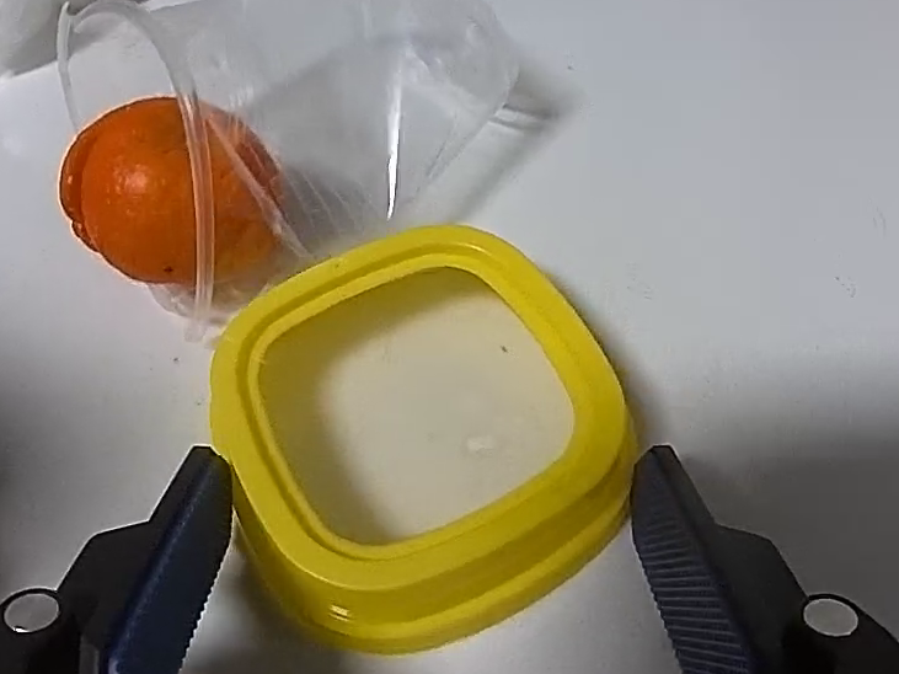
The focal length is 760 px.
Camera distance of the yellow lid @ (422, 590), in metres? Reply in plain English.
Roughly 0.105 metres.

In the real world, how wide is the yellow lid @ (422, 590), in metres? Reply in plain English.
I'd estimate 0.066 metres.

